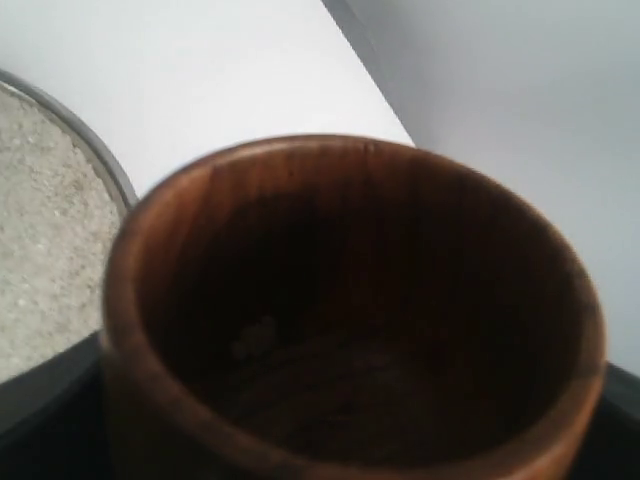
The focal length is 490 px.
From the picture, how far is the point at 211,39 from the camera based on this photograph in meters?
0.38

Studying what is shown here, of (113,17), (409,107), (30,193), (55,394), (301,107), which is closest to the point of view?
(55,394)

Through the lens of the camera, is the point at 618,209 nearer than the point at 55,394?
No

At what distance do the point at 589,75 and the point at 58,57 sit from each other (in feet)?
1.25

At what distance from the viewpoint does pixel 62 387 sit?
0.08 meters

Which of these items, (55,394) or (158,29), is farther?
(158,29)

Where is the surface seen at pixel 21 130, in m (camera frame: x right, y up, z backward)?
(-0.162, 0.049, -0.271)

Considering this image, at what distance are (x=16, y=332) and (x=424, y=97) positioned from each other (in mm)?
395

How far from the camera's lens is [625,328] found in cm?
49.1

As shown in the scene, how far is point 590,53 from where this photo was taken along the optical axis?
37.5cm

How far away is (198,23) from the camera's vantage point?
1.246 feet

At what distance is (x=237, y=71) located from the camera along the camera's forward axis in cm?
39.2

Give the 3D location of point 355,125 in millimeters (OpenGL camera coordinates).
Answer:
(34, 87, -455)

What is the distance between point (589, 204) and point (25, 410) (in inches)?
18.44

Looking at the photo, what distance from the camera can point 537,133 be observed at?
0.44m

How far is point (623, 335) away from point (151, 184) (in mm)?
469

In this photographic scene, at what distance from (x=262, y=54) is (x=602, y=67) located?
0.26m

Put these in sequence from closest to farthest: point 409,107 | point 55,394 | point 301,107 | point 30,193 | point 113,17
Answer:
point 55,394, point 30,193, point 113,17, point 301,107, point 409,107

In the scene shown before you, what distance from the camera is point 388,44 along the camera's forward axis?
1.595ft

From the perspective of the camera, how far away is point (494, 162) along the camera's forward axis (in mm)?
480

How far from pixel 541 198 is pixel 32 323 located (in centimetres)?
42.2

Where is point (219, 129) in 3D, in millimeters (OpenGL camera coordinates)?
(-75, 69, -373)

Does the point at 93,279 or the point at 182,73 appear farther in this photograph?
the point at 182,73
